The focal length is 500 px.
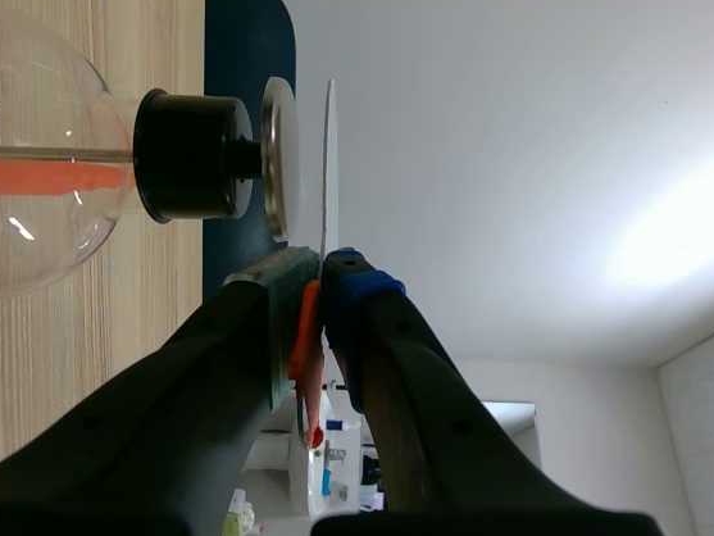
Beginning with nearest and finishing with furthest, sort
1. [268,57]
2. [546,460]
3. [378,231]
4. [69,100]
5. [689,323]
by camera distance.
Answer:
1. [69,100]
2. [268,57]
3. [378,231]
4. [689,323]
5. [546,460]

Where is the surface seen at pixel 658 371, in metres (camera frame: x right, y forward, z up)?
(1.496, 2.451, -0.512)

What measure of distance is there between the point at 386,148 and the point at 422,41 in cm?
32.5

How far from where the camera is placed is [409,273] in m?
1.860

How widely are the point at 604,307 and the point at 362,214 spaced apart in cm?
109.4

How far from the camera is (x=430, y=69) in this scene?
1.106 metres

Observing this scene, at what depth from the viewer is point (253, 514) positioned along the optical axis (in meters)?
2.156

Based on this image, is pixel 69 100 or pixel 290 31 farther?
pixel 290 31

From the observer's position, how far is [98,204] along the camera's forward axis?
0.467 ft

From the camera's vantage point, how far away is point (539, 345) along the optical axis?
2.324 meters

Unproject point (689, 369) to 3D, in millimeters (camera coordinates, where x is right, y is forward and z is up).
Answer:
(1503, 2228, -462)

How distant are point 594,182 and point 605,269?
492mm

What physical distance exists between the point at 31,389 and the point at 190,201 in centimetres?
20.7

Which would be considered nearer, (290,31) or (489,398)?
(290,31)

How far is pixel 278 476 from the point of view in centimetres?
238.0

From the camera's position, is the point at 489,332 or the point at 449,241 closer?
the point at 449,241

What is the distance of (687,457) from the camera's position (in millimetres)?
2214

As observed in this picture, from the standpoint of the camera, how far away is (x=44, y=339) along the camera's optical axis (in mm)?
286

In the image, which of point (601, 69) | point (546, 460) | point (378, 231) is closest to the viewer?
point (601, 69)

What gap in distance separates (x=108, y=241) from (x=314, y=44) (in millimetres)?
866

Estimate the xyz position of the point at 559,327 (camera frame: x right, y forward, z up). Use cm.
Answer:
(87.4, 214.8, -25.6)

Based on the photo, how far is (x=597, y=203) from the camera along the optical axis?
1442 mm

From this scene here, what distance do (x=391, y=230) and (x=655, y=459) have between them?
69.16 inches
